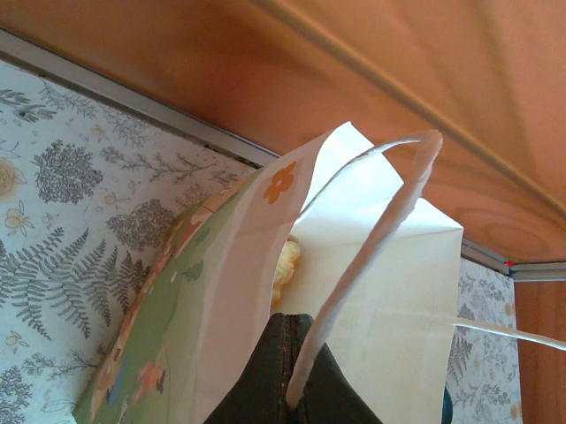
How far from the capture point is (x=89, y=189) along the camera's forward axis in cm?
34.0

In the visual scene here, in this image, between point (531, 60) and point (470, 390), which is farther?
point (470, 390)

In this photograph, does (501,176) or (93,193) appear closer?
(93,193)

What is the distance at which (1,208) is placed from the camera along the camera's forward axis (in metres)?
0.30

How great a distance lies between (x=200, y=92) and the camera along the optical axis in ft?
1.29

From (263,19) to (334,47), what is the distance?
6.8 cm

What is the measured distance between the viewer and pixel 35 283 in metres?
0.30

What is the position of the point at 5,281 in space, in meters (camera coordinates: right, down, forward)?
(-0.237, 0.060, 0.290)

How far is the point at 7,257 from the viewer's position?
0.964 feet

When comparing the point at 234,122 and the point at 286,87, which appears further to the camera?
the point at 234,122

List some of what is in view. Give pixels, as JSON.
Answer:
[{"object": "bag", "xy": [222, 292]}]

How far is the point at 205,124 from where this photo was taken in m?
0.43

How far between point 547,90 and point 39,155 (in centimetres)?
48.7

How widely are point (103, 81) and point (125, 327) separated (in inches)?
10.16

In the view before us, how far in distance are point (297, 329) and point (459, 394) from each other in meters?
0.68

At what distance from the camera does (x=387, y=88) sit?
1.161 ft

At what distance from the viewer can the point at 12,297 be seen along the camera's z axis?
29.1 cm

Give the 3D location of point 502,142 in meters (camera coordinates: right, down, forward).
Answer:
(0.266, -0.083, 0.414)
